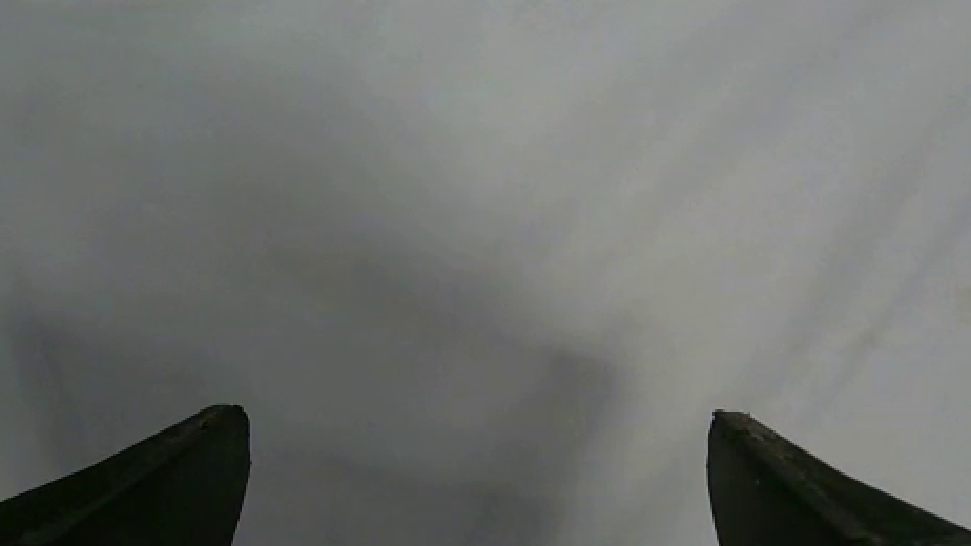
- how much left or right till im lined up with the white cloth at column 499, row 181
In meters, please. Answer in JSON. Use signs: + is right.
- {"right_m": 0.004}
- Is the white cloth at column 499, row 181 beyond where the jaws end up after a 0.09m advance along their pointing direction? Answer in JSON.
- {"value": false}
